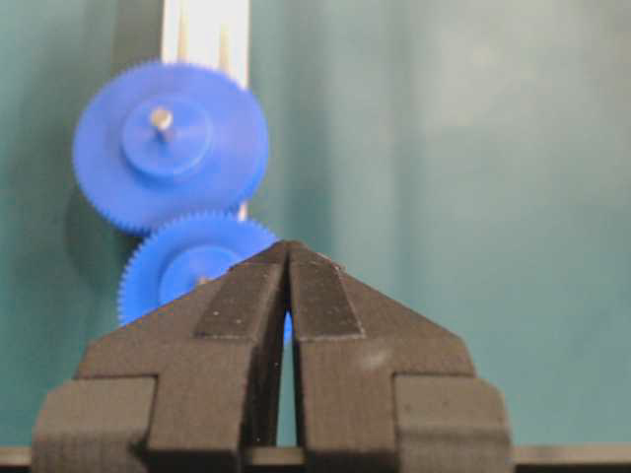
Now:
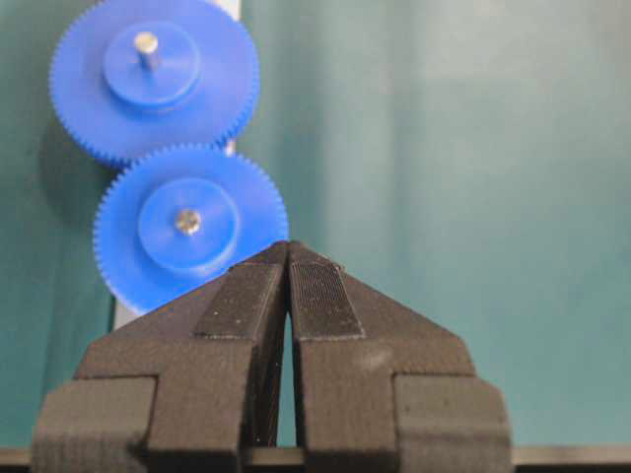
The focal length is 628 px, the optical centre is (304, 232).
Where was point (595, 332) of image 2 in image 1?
[606, 373]
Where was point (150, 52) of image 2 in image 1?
[165, 126]
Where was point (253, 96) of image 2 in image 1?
[263, 160]
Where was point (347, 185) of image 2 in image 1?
[357, 238]
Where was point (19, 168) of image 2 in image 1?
[46, 238]
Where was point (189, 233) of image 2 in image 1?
hidden
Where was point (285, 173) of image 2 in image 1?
[297, 230]
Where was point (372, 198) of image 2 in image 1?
[382, 250]
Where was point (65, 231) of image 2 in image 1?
[91, 295]
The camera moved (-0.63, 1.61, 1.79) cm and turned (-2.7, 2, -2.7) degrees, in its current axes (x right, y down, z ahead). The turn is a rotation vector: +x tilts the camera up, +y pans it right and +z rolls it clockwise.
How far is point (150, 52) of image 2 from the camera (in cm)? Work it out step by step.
Same point in image 1: (165, 126)
Lens distortion: small
Without the rotation = (165, 126) rotated by (2.7, -2, 2.7) degrees = (146, 87)
Parallax in y = 87 − 52 = 35 px
Pixels from centre = 87 − 232 = -145 px
Depth = (focal length × move down − pixels from centre × move ahead) / parallax = (628 × 1.61 − (-145) × 1.79) / 35 = (1011.08 − (-259.55)) / 35 = 1270.63 / 35 = 36.3 cm
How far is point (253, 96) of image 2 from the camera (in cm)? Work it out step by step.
Same point in image 1: (263, 160)
Lens distortion: small
Without the rotation = (263, 160) rotated by (2.7, -2, 2.7) degrees = (245, 127)
Parallax in y = 127 − 96 = 31 px
Pixels from centre = 127 − 232 = -105 px
Depth = (focal length × move down − pixels from centre × move ahead) / parallax = (628 × 1.61 − (-105) × 1.79) / 31 = (1011.08 − (-187.95)) / 31 = 1199.03 / 31 = 38.7 cm
